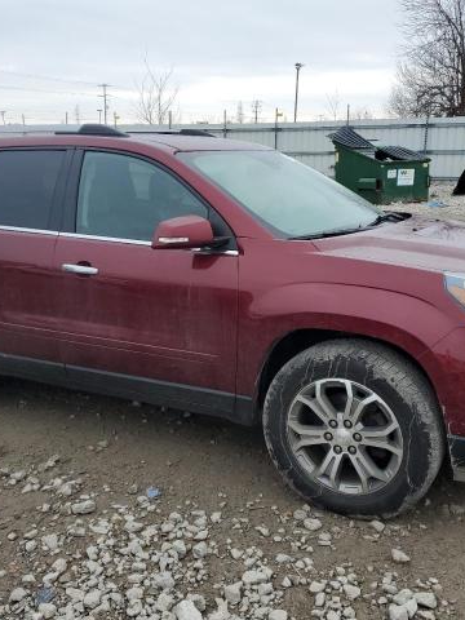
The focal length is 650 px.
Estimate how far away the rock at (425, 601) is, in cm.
245.1
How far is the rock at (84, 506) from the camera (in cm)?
311.7
